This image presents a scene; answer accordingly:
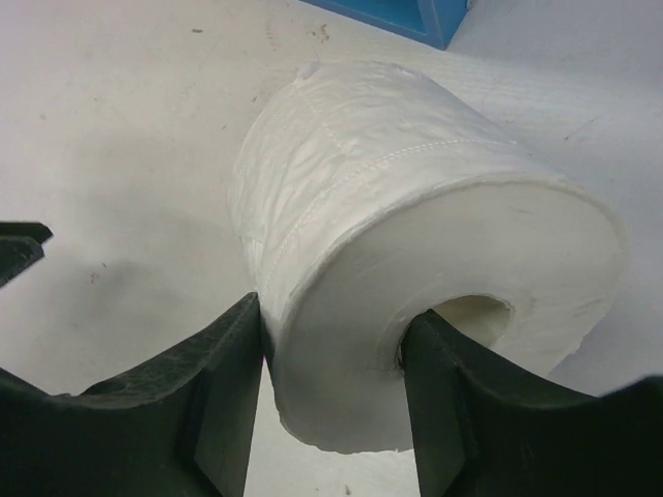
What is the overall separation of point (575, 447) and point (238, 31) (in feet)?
1.342

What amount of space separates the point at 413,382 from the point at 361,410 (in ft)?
0.095

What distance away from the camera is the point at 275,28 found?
0.369m

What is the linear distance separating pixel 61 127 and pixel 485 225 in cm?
47.1

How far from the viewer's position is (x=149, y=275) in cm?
37.6

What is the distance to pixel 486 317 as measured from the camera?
0.455 feet

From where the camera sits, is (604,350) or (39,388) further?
(39,388)

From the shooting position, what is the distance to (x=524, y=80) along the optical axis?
0.942 feet

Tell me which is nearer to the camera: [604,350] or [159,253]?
[604,350]

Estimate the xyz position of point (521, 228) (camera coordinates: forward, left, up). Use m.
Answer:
(0.110, -0.047, 0.005)

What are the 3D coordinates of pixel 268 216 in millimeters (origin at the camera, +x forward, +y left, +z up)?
(134, 19, 9)

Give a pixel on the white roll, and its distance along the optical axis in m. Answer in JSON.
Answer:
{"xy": [393, 197], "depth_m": 0.100}

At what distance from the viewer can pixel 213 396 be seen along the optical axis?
8.3 cm

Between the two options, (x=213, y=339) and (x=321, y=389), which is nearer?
(x=213, y=339)

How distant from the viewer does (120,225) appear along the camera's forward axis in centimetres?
39.7

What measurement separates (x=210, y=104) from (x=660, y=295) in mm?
349

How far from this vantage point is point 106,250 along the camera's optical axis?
39.9 centimetres

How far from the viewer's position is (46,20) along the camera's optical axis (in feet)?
1.597
